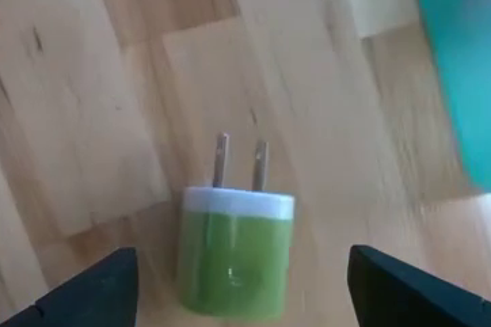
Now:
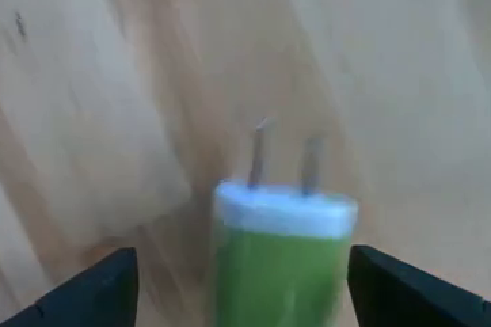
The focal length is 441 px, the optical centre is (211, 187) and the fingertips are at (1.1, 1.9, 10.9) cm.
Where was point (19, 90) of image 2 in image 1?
[30, 90]
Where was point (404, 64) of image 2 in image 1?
[330, 103]
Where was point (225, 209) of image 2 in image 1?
[196, 201]
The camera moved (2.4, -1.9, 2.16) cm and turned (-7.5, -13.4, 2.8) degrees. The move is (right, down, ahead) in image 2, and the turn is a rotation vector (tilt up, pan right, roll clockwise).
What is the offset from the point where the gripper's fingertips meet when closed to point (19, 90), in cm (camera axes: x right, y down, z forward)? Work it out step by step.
Same point in image 1: (30, 90)
Lens distortion: small
Corrected for the turn = (30, 90) rotated by (7.5, 13.4, -2.8) degrees = (132, 42)
Disparity in x = 132 − 19 = 113 px
Pixels from centre = 132 − 211 = -79 px
Depth = (focal length × move right − pixels from centre × move ahead) / disparity = (441 × 2.4 − (-79) × 2.16) / 113 = (1058.4 − (-170.64)) / 113 = 1229.04 / 113 = 10.9 cm
Right of the camera = (x − centre x) × depth / focal length = (19 − 211) × 10.9 / 441 = -4.7 cm
Down from the camera = (y − centre y) × depth / focal length = (90 − 187) × 10.9 / 441 = -2.4 cm
From the fingertips = (right, down, depth) − fingertips = (-4.7, -2.4, 10.9) − (1.1, 1.9, 10.9) = (-5.8, -4.3, 0.0) cm
Would closing now pinch that exact spot? no
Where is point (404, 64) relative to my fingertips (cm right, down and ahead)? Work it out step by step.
Same point in image 1: (330, 103)
Lens distortion: small
Corrected for the turn = (330, 103) rotated by (7.5, 13.4, -2.8) degrees = (451, 20)
Disparity in x = 451 − 404 = 47 px
Pixels from centre = 451 − 211 = 240 px
Depth = (focal length × move right − pixels from centre × move ahead) / disparity = (441 × 2.4 − 240 × 2.16) / 47 = (1058.4 − 518.4) / 47 = 540 / 47 = 11.5 cm
Right of the camera = (x − centre x) × depth / focal length = (404 − 211) × 11.5 / 441 = 5.0 cm
Down from the camera = (y − centre y) × depth / focal length = (64 − 187) × 11.5 / 441 = -3.2 cm
From the fingertips = (right, down, depth) − fingertips = (5.0, -3.2, 11.5) − (1.1, 1.9, 10.9) = (3.9, -5.1, 0.6) cm
Would closing now pinch that exact spot? no
